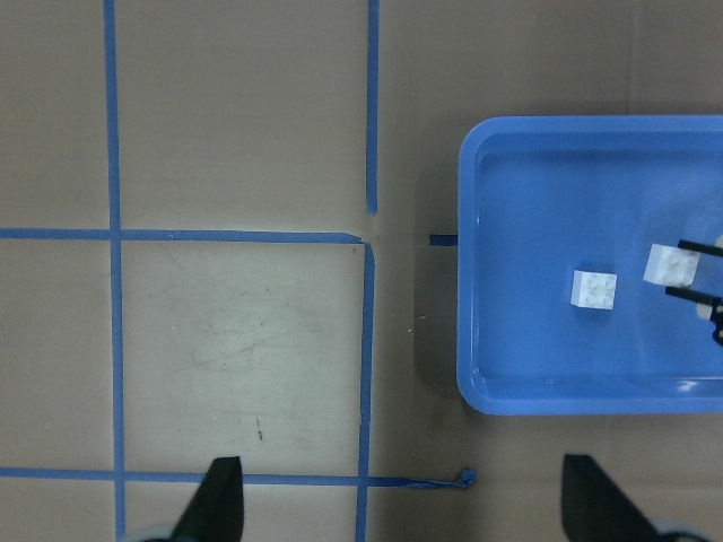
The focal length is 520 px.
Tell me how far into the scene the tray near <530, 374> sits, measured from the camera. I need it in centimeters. around 51 cm
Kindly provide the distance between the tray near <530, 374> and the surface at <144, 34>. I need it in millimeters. around 483 mm
